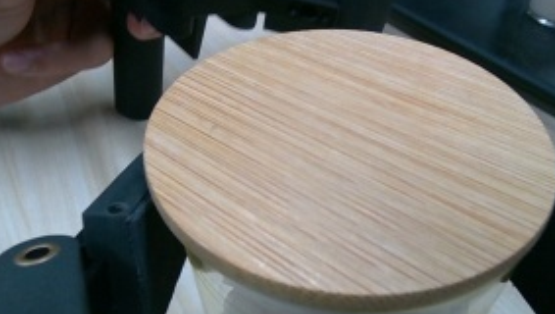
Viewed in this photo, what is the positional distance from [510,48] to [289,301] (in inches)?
9.93

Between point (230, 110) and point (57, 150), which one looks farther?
point (57, 150)

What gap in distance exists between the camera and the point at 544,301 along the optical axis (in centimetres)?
7.4

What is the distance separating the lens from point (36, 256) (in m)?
0.07

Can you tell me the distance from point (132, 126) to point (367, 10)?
142 millimetres

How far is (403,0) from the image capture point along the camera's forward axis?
29.7 centimetres

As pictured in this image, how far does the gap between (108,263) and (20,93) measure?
16.6cm

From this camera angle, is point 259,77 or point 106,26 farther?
point 106,26

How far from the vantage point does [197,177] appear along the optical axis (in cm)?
6.0

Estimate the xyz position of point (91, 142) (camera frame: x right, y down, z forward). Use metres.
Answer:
(-0.093, -0.008, 0.217)

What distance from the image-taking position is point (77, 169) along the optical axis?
0.20 metres

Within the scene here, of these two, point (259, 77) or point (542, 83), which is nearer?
point (259, 77)

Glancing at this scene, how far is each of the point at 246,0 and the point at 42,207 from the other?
12.7cm

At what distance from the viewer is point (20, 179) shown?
199mm

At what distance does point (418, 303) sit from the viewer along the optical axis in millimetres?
48

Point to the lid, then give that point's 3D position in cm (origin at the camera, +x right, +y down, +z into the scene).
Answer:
[350, 163], at (1.1, 0.1, 6.1)

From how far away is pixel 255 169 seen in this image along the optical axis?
6.1 centimetres

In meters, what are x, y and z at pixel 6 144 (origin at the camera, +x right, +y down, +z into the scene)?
(-0.135, -0.007, 0.218)
